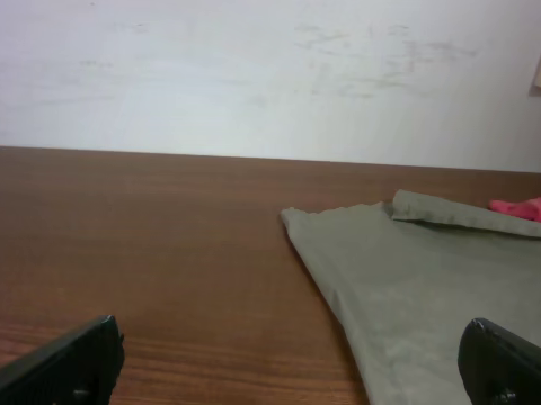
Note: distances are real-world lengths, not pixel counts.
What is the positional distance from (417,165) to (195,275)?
43.6 centimetres

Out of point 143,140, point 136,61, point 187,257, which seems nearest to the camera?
point 187,257

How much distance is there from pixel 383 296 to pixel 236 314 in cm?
13.8

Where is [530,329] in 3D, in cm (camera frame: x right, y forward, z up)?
(22.2, 29.7, -10.8)

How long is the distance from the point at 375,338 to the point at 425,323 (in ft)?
0.169

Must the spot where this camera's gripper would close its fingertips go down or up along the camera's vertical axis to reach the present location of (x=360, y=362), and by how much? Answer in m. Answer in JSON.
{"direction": "down", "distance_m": 0.085}

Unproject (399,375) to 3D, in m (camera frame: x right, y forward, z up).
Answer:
(0.096, 0.266, -0.129)

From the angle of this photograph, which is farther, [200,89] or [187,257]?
[200,89]

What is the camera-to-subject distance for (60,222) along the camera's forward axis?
465mm

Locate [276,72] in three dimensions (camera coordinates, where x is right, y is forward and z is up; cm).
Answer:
(1.1, 57.5, 20.5)

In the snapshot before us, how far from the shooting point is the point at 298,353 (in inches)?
11.52

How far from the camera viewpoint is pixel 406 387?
0.845ft

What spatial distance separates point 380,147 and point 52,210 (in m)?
0.499

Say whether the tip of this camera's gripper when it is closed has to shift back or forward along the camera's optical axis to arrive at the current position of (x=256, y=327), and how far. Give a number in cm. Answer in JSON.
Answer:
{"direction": "forward", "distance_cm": 22.2}

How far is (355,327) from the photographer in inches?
11.56

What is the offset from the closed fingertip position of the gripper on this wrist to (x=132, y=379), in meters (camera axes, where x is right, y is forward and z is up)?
(-0.107, 0.180, -0.097)

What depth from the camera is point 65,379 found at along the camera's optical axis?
7.5 centimetres

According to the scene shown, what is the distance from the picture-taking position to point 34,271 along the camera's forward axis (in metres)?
0.383

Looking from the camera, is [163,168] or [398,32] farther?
[163,168]

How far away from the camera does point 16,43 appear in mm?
584

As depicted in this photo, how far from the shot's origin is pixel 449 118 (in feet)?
1.913

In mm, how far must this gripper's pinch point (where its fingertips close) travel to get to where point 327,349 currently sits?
222

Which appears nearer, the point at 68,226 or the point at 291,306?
the point at 291,306

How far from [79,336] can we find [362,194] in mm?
482

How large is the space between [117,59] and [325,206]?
1.309ft

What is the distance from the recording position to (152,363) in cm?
28.6

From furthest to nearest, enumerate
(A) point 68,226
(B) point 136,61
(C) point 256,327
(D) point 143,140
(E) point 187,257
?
(D) point 143,140 > (B) point 136,61 > (A) point 68,226 > (E) point 187,257 > (C) point 256,327
